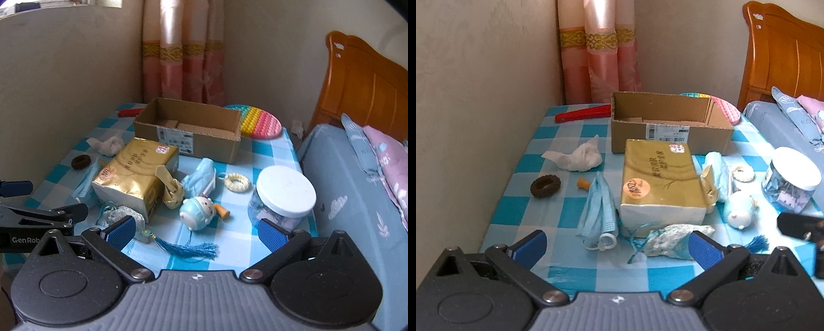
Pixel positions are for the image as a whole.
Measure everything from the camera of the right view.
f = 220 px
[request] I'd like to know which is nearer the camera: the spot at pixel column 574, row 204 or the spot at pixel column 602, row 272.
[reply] The spot at pixel column 602, row 272
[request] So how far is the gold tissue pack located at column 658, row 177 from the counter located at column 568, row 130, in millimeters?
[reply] About 281 mm
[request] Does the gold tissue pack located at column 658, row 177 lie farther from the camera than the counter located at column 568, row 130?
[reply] No
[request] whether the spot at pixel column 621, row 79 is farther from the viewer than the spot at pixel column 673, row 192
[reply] Yes
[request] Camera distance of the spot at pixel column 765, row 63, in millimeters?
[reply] About 895 mm
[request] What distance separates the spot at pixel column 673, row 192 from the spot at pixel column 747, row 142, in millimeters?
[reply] About 330 mm
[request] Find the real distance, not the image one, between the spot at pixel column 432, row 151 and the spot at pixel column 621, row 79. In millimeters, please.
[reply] About 630 mm
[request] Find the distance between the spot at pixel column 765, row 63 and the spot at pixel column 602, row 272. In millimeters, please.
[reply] About 1259 mm
